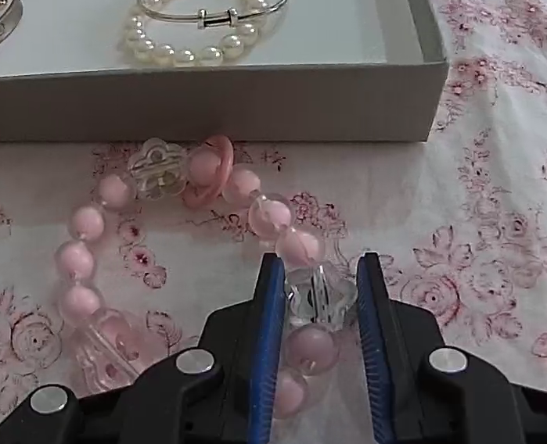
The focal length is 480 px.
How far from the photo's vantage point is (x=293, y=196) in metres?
0.145

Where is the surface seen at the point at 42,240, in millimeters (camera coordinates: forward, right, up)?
(140, -73, -8)

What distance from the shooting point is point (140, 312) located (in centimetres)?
12.8

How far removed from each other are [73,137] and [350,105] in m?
0.093

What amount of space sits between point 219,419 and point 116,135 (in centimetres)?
10.9

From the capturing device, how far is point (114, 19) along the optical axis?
0.641 ft

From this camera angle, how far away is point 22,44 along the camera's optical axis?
0.191m

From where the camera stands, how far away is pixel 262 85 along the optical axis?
0.131 m

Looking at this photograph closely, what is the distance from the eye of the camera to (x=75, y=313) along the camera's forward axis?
4.79 inches

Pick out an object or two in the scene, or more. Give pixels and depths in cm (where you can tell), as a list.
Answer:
- white pearl bracelet (197, 17)
- pink bead bracelet (181, 259)
- grey box (119, 111): 14.1 cm

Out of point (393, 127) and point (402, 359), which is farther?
point (393, 127)

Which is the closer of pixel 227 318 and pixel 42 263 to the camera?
pixel 227 318

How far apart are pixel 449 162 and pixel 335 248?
49mm

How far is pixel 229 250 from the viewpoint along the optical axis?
137 mm

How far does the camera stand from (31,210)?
0.479ft

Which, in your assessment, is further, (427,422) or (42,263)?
(42,263)

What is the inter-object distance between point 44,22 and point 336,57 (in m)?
0.140

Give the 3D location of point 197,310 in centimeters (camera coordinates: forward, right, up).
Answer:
(12.8, -2.0, -2.4)
